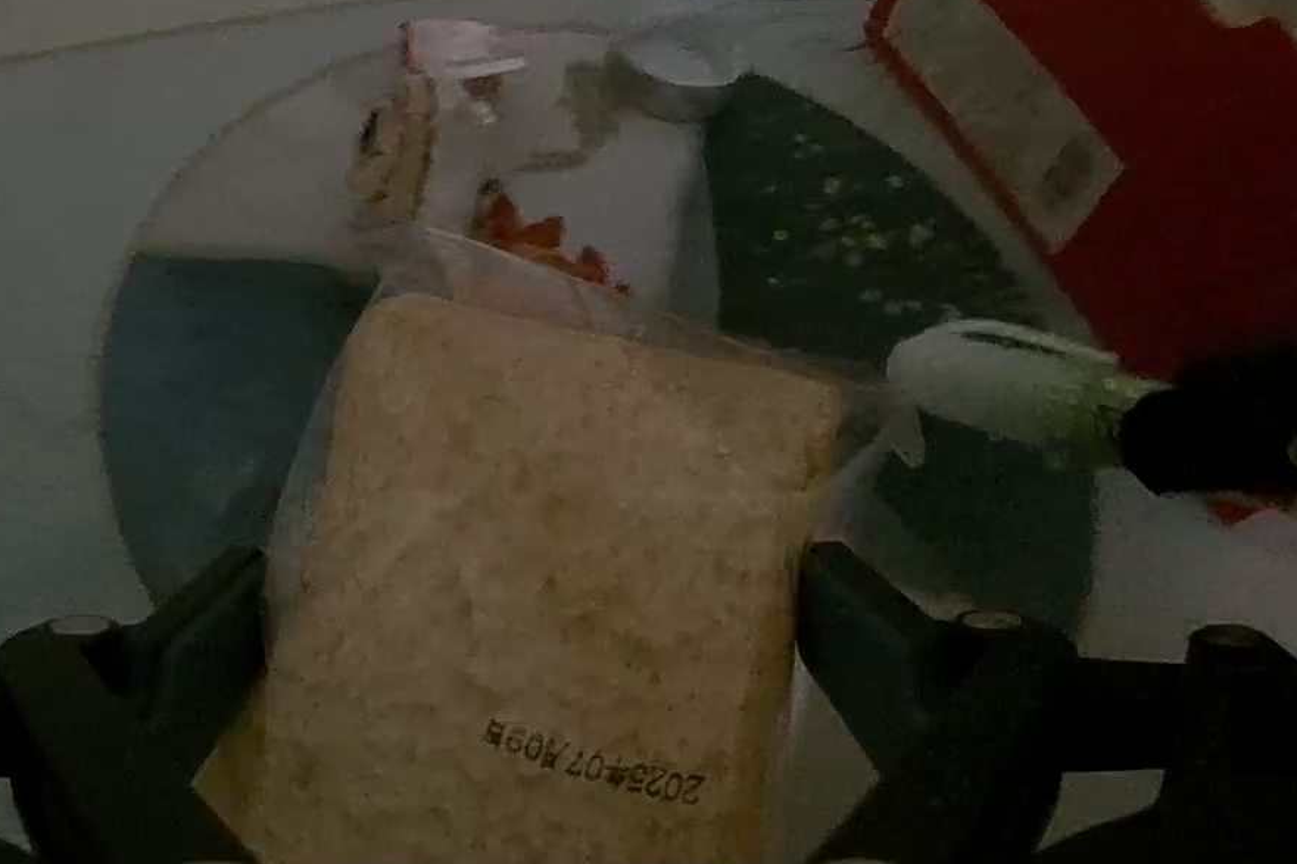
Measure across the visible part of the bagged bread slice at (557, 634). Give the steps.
Physical size ≈ 6.6 cm
Edges: (290, 580), (786, 681)
Size in the image = √((786 − 290)² + (681 − 580)²) = 506 px
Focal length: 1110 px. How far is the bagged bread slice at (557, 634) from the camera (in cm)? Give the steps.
Depth = focal length × physical size / size in the image = 1110 × 6.6 / 506 = 14.5 cm
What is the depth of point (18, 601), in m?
0.19
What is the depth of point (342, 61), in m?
0.30
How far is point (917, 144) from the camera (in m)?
0.33
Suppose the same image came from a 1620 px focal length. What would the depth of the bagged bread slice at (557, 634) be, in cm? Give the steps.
Depth = focal length × physical size / size in the image = 1620 × 6.6 / 506 = 21.1 cm
